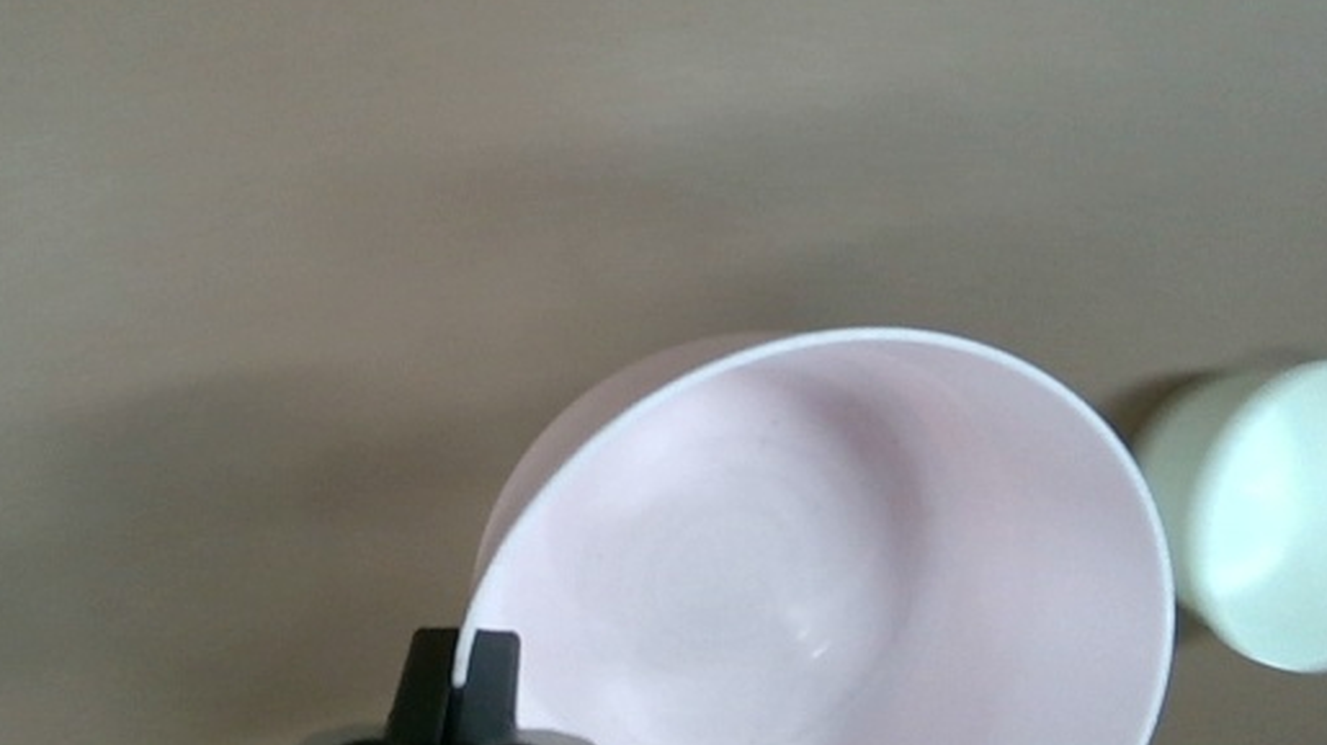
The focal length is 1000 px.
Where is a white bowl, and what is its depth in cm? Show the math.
Pixel: (1266, 547)
Endpoints: (1236, 372), (1236, 650)
Size in the image = 650 - 372 = 278 px
Real size: about 10.5 cm
Distance from the camera = focal length * real size / size in the image = 1000 * 10.5 / 278 = 37.8 cm
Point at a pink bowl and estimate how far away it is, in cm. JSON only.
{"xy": [854, 625], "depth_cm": 19.4}
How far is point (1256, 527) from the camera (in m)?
0.37
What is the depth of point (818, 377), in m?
0.19
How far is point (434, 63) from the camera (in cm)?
32.5
